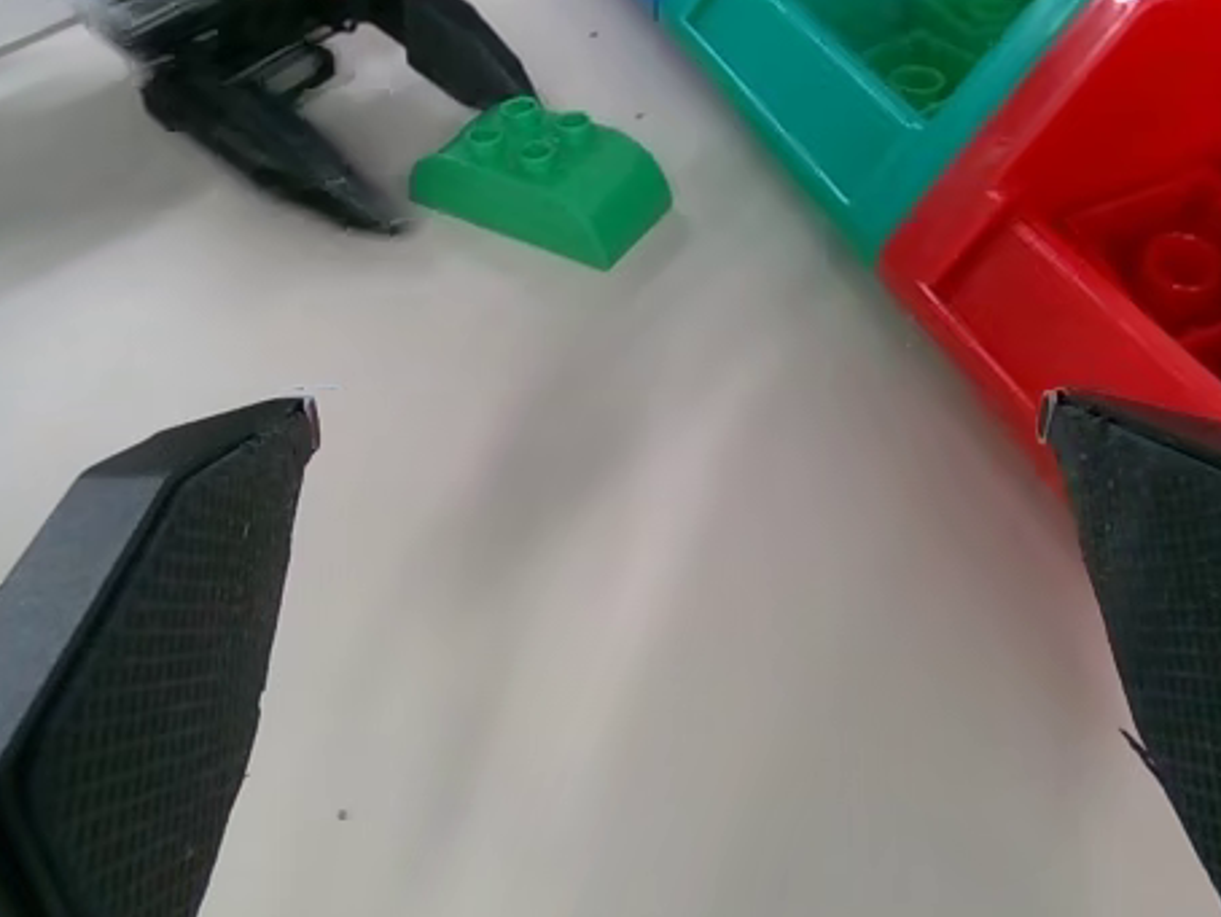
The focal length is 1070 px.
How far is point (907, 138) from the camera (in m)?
0.211
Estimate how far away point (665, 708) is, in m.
0.175
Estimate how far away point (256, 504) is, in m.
0.087
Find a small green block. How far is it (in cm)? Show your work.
Position in the image: (560, 184)
Endpoints: (454, 142), (662, 216)
Size in the image = √((662 − 454)² + (216 − 142)²) = 221 px
Real size ≈ 5.5 cm
Depth = focal length × real size ÷ size in the image = 1070 × 5.5 ÷ 221 = 26.6 cm
